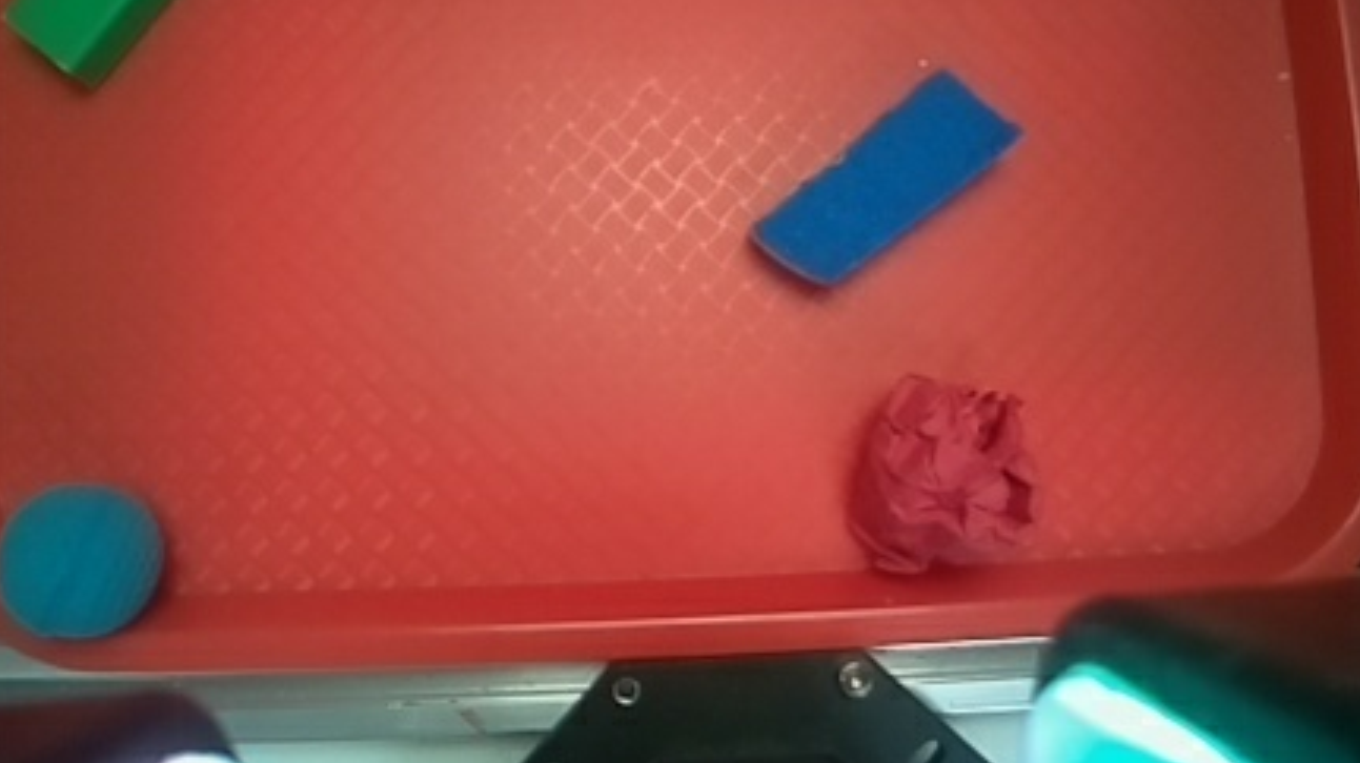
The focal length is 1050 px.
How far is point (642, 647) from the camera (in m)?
0.267
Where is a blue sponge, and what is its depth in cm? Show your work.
Position in the image: (941, 137)
Edge pixels: (789, 266), (984, 101)
Size in pixels = √((984 − 789)² + (266 − 101)²) = 255 px
Real size ≈ 7.1 cm
Distance = focal length × real size ÷ size in pixels = 1050 × 7.1 ÷ 255 = 29.2 cm
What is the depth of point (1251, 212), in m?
0.294
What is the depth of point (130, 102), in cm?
29.1
